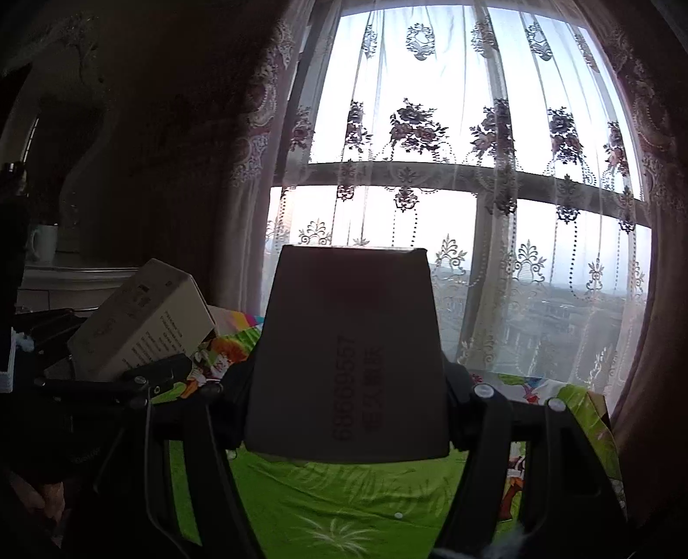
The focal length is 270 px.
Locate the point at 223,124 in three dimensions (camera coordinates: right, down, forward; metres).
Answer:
(-0.342, -0.433, 0.609)

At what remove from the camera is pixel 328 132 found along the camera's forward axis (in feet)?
2.550

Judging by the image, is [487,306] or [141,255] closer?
[487,306]

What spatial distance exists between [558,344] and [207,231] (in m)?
0.988

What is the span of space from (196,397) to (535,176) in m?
0.818

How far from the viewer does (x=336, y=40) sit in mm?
758

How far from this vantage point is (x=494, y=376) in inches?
22.81

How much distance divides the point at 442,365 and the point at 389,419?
27mm

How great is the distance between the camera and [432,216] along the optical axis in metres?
0.667

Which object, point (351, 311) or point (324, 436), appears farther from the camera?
point (351, 311)

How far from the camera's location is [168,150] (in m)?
0.716

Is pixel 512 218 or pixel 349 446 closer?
pixel 349 446

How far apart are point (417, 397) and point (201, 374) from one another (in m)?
0.547

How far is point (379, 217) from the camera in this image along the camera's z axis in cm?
72.1

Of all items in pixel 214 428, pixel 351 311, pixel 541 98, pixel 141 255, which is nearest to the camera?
pixel 214 428

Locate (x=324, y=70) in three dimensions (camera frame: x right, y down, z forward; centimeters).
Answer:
(-7.7, -78.5, 77.9)

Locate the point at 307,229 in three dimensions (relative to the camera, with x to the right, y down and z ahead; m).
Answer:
(-0.114, -0.157, 0.826)

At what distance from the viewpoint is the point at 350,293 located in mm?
105

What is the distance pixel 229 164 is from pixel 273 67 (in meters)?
0.351

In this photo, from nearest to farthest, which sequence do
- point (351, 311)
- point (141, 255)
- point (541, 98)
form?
point (351, 311) < point (541, 98) < point (141, 255)

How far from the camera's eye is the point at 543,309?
563mm

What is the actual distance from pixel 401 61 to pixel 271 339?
3.163 ft

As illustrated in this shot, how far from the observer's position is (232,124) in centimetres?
60.5
